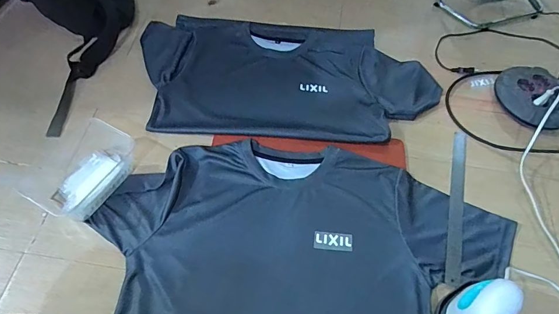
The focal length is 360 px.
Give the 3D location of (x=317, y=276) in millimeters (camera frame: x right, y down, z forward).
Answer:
(64, 200, 608)

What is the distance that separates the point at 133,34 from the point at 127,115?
242 mm

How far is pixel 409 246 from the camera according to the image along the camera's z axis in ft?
2.048

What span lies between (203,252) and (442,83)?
2.108ft

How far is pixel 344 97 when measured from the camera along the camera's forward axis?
0.790 metres

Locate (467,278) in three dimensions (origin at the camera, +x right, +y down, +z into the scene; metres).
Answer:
(0.315, 0.203, 0.608)

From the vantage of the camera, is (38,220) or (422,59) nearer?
(38,220)

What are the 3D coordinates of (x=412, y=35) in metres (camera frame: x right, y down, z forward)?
(0.340, -0.310, 0.927)

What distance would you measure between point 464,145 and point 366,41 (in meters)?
0.337

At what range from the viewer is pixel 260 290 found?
23.48 inches

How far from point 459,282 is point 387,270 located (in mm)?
121

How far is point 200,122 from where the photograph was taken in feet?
2.495

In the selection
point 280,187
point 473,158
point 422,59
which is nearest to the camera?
point 280,187

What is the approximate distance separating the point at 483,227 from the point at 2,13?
1.148m

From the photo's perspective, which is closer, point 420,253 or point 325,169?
point 420,253

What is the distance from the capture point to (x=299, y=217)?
2.120 feet

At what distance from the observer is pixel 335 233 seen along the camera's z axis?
63.5cm

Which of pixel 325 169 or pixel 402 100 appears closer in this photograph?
pixel 325 169

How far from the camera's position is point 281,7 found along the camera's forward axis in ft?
3.085

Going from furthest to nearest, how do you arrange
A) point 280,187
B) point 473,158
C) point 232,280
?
point 473,158
point 280,187
point 232,280

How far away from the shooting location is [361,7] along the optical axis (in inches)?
38.11

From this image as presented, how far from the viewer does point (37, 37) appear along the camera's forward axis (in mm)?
822

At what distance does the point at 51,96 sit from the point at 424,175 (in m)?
0.778
